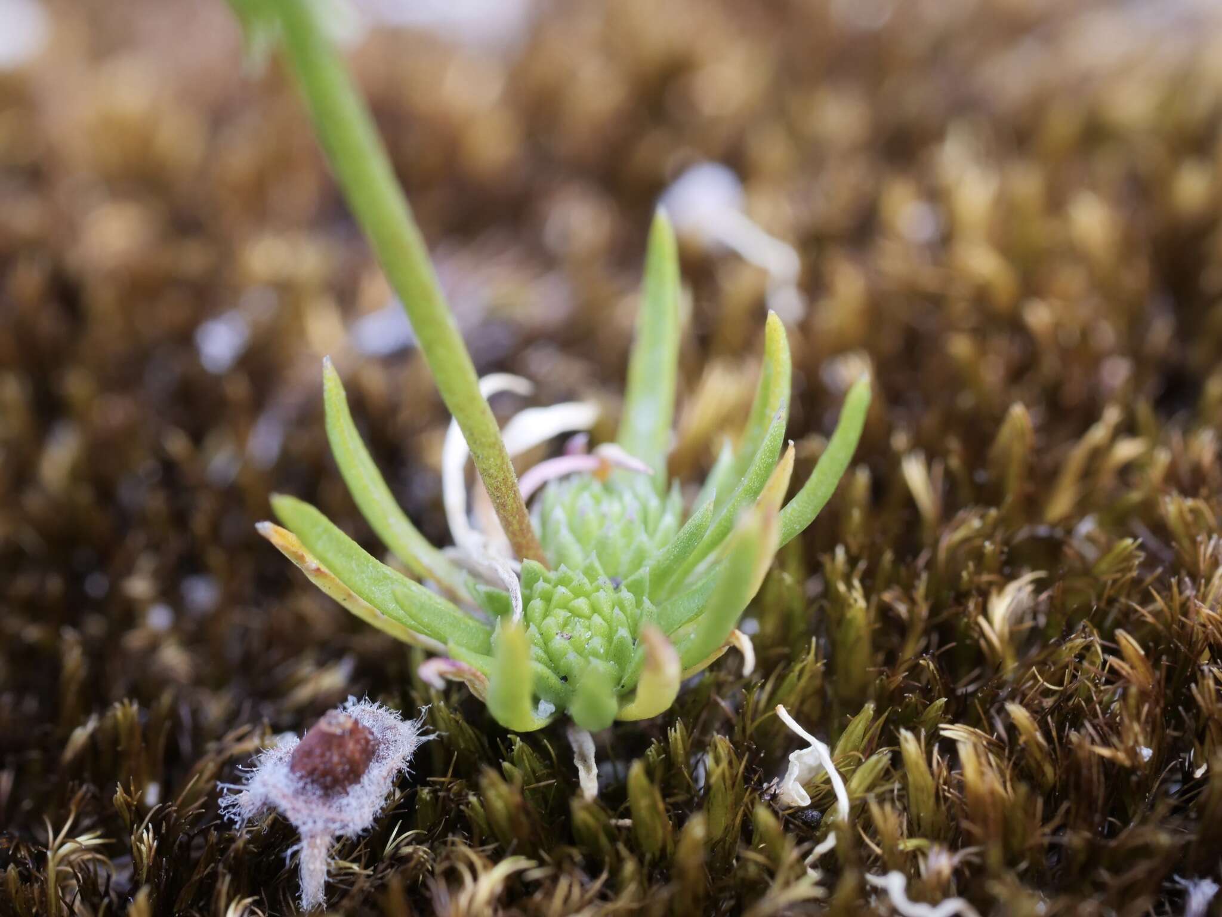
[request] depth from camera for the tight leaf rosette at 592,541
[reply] Roughly 0.07 m from the viewpoint.
